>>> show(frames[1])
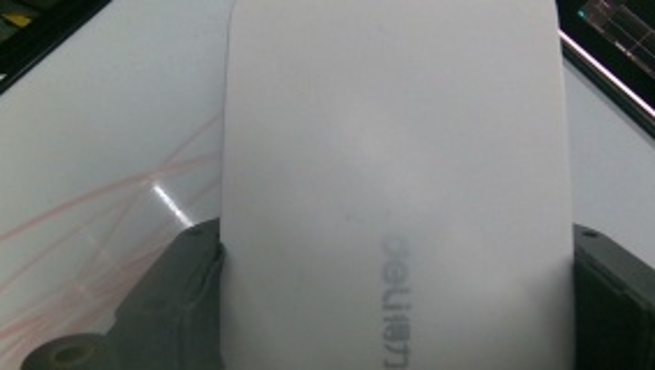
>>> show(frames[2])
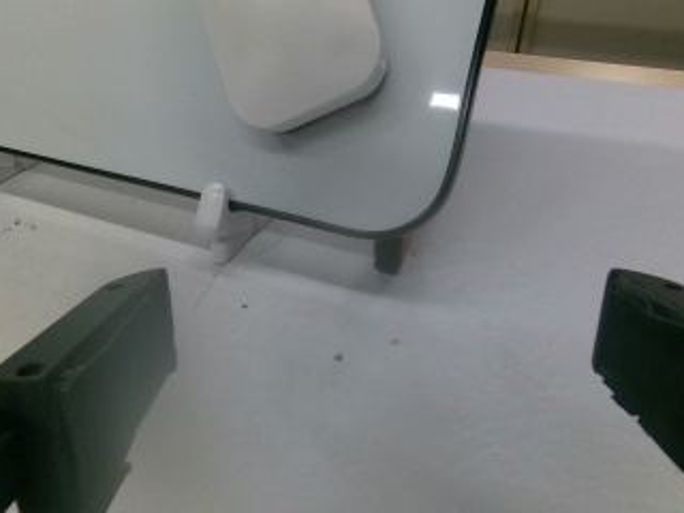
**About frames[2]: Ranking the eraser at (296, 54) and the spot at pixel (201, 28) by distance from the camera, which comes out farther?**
spot at pixel (201, 28)

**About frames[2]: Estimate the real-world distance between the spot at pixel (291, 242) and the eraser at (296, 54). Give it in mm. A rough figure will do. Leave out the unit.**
85

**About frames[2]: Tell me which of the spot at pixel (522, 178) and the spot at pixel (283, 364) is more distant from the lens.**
spot at pixel (522, 178)

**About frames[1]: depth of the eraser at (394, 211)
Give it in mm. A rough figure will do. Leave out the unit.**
84

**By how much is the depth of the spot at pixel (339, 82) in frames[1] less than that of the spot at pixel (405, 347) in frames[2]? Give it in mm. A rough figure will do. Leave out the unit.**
84

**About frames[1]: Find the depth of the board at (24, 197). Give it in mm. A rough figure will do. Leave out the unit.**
129

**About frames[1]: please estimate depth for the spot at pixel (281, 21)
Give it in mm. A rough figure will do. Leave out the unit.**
92

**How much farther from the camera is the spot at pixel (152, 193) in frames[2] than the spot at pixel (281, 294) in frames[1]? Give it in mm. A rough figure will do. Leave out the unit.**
171

